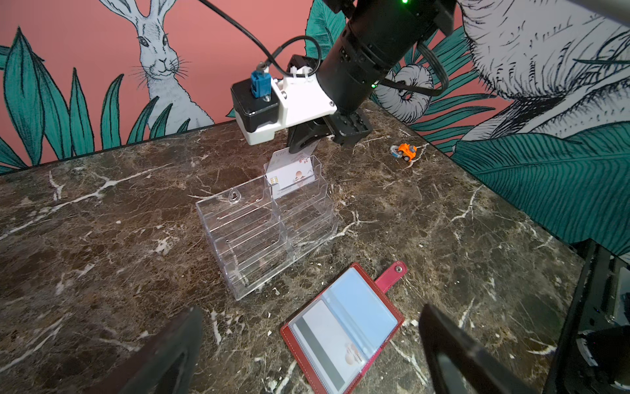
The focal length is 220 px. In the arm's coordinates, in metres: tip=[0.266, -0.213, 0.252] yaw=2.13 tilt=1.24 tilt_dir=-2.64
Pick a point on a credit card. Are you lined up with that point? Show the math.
Credit card: at (327, 338)
Spot straight below the gripper: (275, 381)
Error right in the image ≈ 0.064 m
Error up in the image ≈ 0.042 m
Image right, in the arm's axes = (cos(yaw), sin(yaw)) = (cos(2.13), sin(2.13)) = (-0.531, 0.848)
Image up, in the arm's axes = (-sin(yaw), cos(yaw)) = (-0.848, -0.531)
Move = error right * image right + error up * image up = 0.064 * (-0.531, 0.848) + 0.042 * (-0.848, -0.531) = (-0.070, 0.032) m
Target = tip + move = (0.266, -0.213) + (-0.070, 0.032) = (0.196, -0.181) m
Distance to move = sqrt((-0.070)^2 + 0.032^2) = 0.077 m
Lined up (within 0.02 m)? 0.077 >= 0.02, so no
